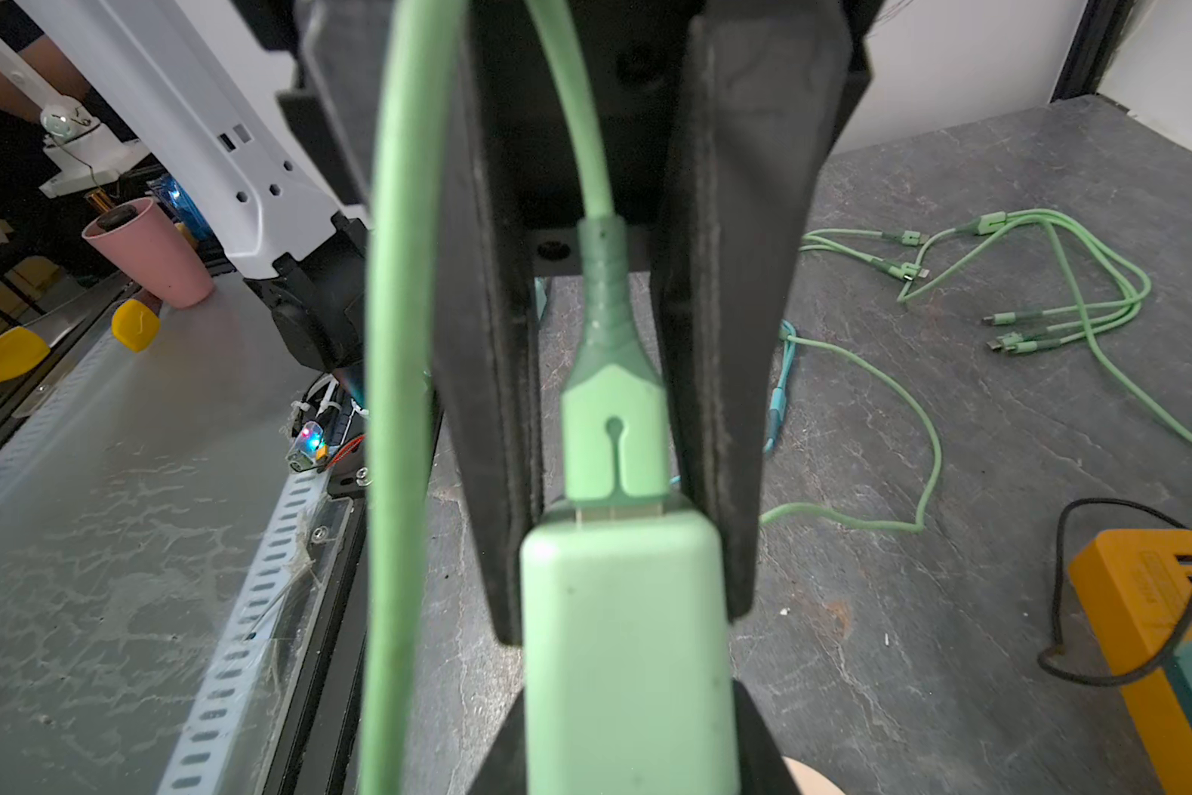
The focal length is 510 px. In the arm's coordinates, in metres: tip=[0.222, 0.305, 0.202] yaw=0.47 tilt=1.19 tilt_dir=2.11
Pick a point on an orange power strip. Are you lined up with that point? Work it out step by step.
Orange power strip: at (1131, 573)
Going straight down, the gripper lands at: (623, 706)
Gap right in the picture ~ 0.219 m
Gap up in the picture ~ 0.080 m
Picture right, in the arm's axes = (cos(yaw), sin(yaw)) = (cos(0.47), sin(0.47)) = (0.892, 0.453)
Picture up, in the arm's axes = (-sin(yaw), cos(yaw)) = (-0.453, 0.892)
Move = gap right * picture right + gap up * picture up = 0.219 * (0.892, 0.453) + 0.080 * (-0.453, 0.892) = (0.159, 0.171) m
Target = tip + move = (0.222, 0.305) + (0.159, 0.171) = (0.381, 0.476) m
Length of the move = sqrt(0.159**2 + 0.171**2) = 0.233 m
Lined up (within 0.02 m)? 0.233 >= 0.02, so no
